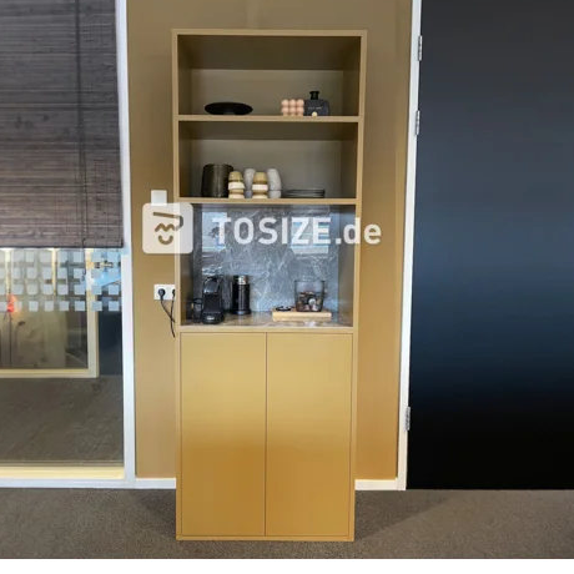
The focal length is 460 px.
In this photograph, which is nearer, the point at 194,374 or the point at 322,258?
the point at 194,374

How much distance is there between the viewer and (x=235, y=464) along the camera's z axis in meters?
1.97

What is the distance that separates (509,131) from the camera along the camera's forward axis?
7.39 ft

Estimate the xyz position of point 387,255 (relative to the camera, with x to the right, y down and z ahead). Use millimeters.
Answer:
(497, -161, 2306)

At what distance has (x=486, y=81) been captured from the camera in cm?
222

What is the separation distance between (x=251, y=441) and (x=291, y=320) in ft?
1.76

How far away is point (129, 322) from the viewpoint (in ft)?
7.49

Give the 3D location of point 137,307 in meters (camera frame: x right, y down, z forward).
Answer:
(-0.76, 0.10, 2.28)

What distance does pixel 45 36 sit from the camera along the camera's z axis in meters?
2.05

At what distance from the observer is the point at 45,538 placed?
2037 mm

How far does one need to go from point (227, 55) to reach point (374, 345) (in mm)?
1545

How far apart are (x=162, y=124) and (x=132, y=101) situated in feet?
0.57

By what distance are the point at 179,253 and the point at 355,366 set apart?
87 cm

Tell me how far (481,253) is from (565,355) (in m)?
0.69

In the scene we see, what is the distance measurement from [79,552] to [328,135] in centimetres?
214

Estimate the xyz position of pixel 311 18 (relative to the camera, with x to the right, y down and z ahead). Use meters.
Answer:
(0.11, -1.27, 2.13)

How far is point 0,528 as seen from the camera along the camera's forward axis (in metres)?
2.09

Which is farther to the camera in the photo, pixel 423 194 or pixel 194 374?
pixel 423 194

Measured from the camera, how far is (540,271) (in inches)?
92.4

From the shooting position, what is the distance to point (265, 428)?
1.95 metres

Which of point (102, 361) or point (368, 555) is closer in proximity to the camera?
point (368, 555)
